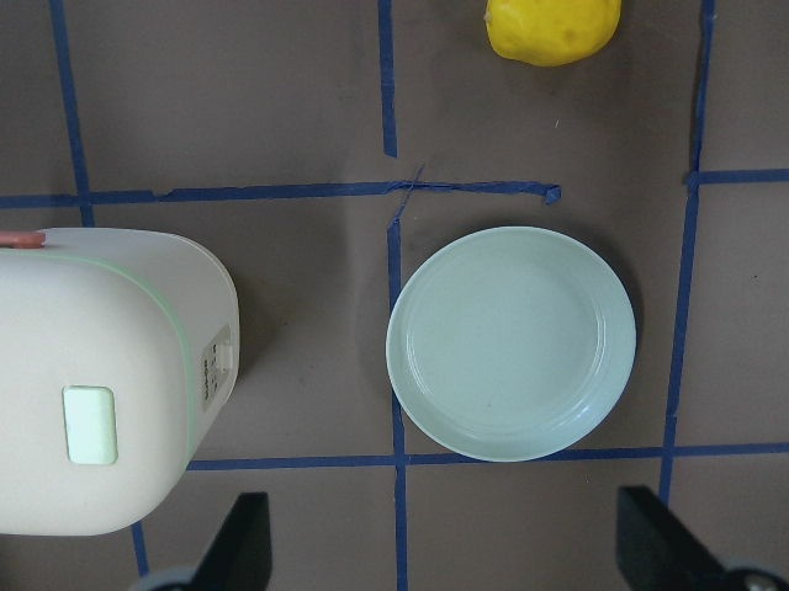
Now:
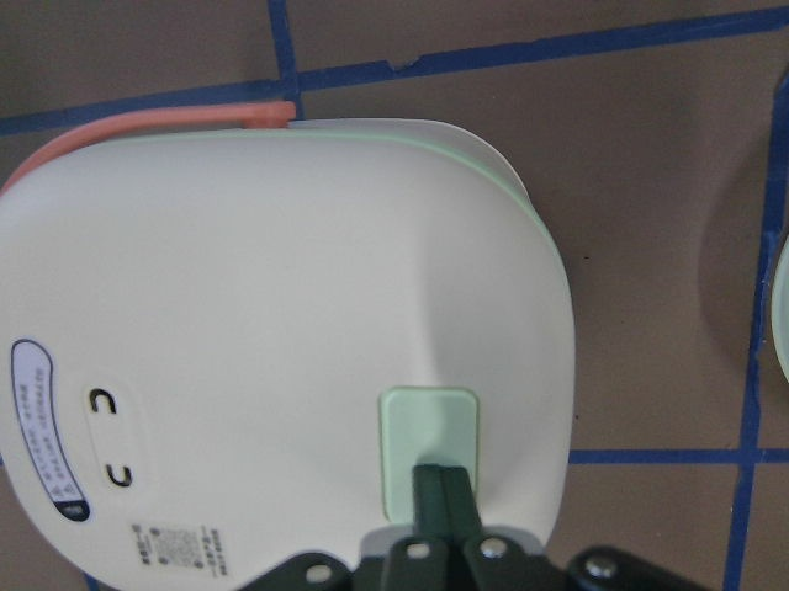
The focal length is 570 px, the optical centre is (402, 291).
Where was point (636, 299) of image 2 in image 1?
[319, 352]
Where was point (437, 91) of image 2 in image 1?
[184, 212]
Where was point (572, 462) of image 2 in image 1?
[285, 466]
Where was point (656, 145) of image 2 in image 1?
[322, 255]
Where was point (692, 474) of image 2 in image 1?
[366, 474]
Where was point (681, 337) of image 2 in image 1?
[349, 378]
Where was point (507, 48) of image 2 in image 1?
[228, 190]
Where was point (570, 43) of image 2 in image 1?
[266, 191]
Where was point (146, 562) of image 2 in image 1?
out of view
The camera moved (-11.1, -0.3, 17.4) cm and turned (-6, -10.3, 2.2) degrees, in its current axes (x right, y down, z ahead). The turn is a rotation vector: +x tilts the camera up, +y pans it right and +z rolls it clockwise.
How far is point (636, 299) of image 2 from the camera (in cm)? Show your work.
In image 1: (319, 352)
Lens distortion: small
Without the rotation = (319, 352) rotated by (6, 10.3, -2.2) degrees = (424, 293)
Shift in x = 424 − 636 = -212 px
Pixels from centre = 424 − 402 = 22 px
Depth = (focal length × move right − pixels from centre × move ahead) ÷ shift = (570 × (-11.1) − 22 × 17.4) ÷ (-212) = (-6327 − 382.8) ÷ (-212) = -6709.8 ÷ (-212) = 31.7 cm
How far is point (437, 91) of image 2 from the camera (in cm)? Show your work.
In image 1: (184, 212)
Lens distortion: small
Without the rotation = (184, 212) rotated by (6, 10.3, -2.2) degrees = (288, 162)
Shift in x = 288 − 437 = -149 px
Pixels from centre = 288 − 402 = -114 px
Depth = (focal length × move right − pixels from centre × move ahead) ÷ shift = (570 × (-11.1) − (-114) × 17.4) ÷ (-149) = (-6327 − (-1983.6)) ÷ (-149) = -4343.4 ÷ (-149) = 29.2 cm
